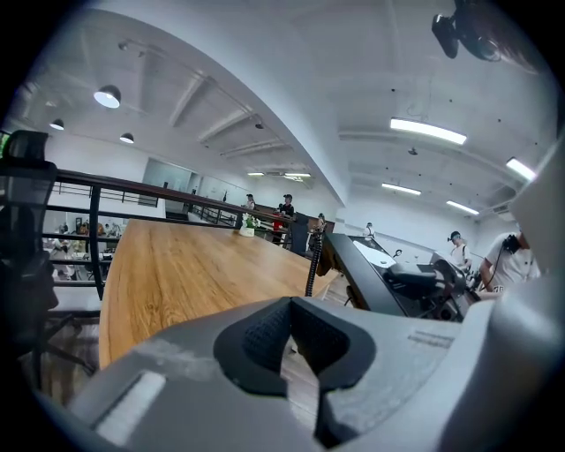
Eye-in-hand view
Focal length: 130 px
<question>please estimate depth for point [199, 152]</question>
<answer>roughly 4.95 metres</answer>
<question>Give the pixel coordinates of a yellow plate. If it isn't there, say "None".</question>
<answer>None</answer>
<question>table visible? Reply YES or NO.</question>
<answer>YES</answer>
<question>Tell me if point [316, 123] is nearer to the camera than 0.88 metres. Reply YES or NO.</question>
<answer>NO</answer>
